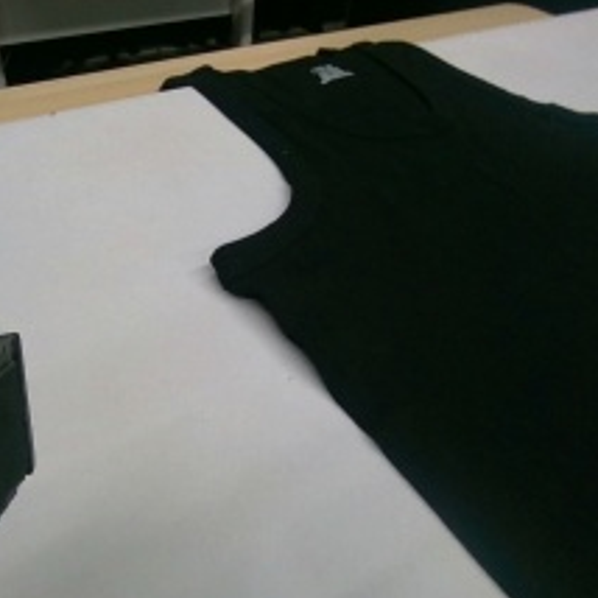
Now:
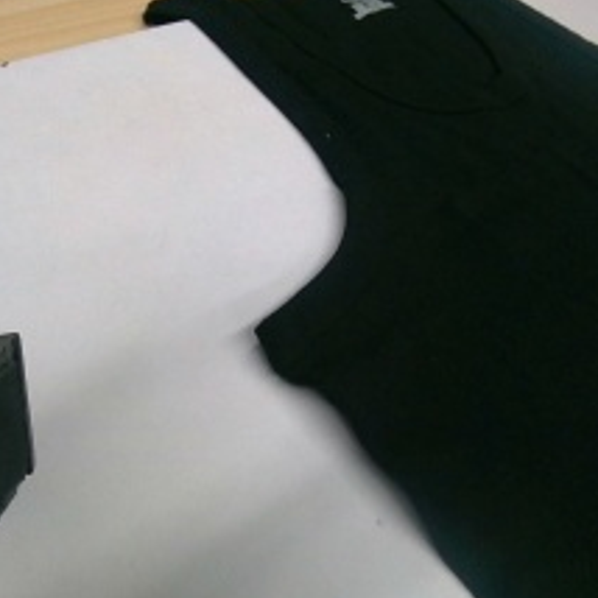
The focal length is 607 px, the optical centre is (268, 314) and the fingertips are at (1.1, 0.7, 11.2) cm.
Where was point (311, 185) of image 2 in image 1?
[268, 181]
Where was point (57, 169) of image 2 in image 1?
[81, 172]
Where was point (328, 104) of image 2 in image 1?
[289, 133]
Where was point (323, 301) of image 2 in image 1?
[265, 244]
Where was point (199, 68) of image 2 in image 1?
[195, 114]
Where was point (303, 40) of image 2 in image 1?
[276, 96]
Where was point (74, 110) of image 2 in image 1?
[98, 138]
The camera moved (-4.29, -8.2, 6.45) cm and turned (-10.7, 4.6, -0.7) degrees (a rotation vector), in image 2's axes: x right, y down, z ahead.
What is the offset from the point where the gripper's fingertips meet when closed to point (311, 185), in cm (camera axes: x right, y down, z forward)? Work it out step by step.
Match in image 1: (268, 181)
Lens distortion: small
With the camera's turn undone = (268, 181) rotated by (10.7, -4.6, 0.7) degrees = (220, 55)
Disparity in y = 55 - 185 = -130 px
Pixels from centre = 55 - 314 = -259 px
Depth = (focal length * move down - pixels from centre * move ahead) / disparity = (607 * (-8.2) - (-259) * 6.45) / (-130) = (-4977.4 - (-1670.55)) / (-130) = -3306.85 / (-130) = 25.4 cm
Right of the camera = (x - centre x) * depth / focal length = (311 - 268) * 25.4 / 607 = 1.8 cm
Down from the camera = (y - centre y) * depth / focal length = (185 - 314) * 25.4 / 607 = -5.4 cm
Offset = (right, down, depth) - fingertips = (1.8, -5.4, 25.4) - (1.1, 0.7, 11.2) = (0.7, -6.1, 14.2) cm
Between the fingers? no
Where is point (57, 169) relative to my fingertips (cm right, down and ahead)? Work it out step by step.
Match in image 1: (81, 172)
Lens distortion: small
With the camera's turn undone = (81, 172) rotated by (10.7, -4.6, 0.7) degrees = (14, 36)
Disparity in y = 36 - 169 = -133 px
Pixels from centre = 36 - 314 = -278 px
Depth = (focal length * move down - pixels from centre * move ahead) / disparity = (607 * (-8.2) - (-278) * 6.45) / (-133) = (-4977.4 - (-1793.1)) / (-133) = -3184.3 / (-133) = 23.9 cm
Right of the camera = (x - centre x) * depth / focal length = (57 - 268) * 23.9 / 607 = -8.3 cm
Down from the camera = (y - centre y) * depth / focal length = (169 - 314) * 23.9 / 607 = -5.7 cm
Offset = (right, down, depth) - fingertips = (-8.3, -5.7, 23.9) - (1.1, 0.7, 11.2) = (-9.4, -6.4, 12.7) cm
Between the fingers? no
